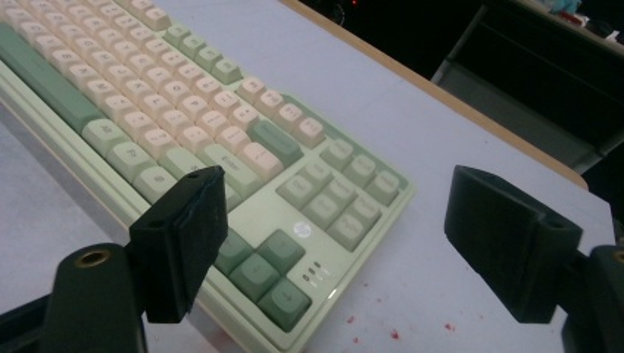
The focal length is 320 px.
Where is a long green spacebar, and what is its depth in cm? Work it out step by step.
Position in the image: (55, 90)
Opposite edges: (32, 90), (53, 68)
Size in pixels = sqrt((53 - 32)**2 + (90 - 68)**2) = 30 px
Actual size ~ 1.9 cm
Distance from the camera = focal length * actual size / size in pixels = 320 * 1.9 / 30 = 20.3 cm
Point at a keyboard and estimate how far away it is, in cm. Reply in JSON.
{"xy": [143, 106], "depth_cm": 20.4}
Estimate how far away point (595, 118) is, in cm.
132.4
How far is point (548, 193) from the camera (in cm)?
35.1
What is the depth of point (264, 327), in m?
0.143
